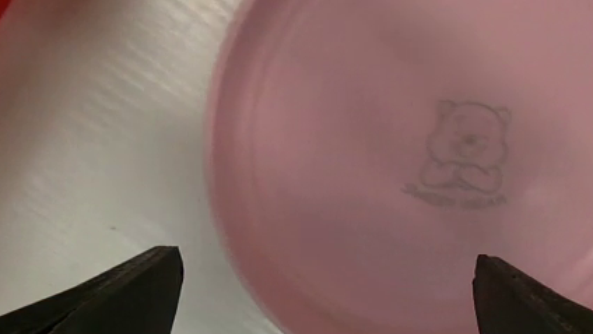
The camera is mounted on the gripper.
Prompt: Distance of the plate @ <483, 59> from the lens?
[A] 213 millimeters
[B] 91 millimeters
[C] 139 millimeters
Response: [A]

Prompt: To grasp the faint bear sketch @ <467, 141>, what opening width is needed?
[A] 47 millimeters
[B] 33 millimeters
Response: [B]

Prompt: How far back from the lens is the faint bear sketch @ <467, 141>?
[A] 332 millimeters
[B] 743 millimeters
[C] 497 millimeters
[D] 222 millimeters
Response: [D]

